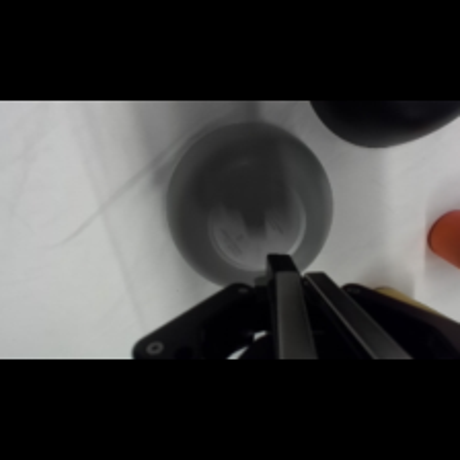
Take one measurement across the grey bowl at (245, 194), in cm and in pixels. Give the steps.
Actual size: about 15.4 cm
Edges: (168, 221), (328, 183)
Apparent size = sqrt((328 - 168)^2 + (221 - 183)^2) = 164 px
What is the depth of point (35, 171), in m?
0.249
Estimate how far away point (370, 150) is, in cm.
26.6
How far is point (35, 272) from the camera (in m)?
0.278
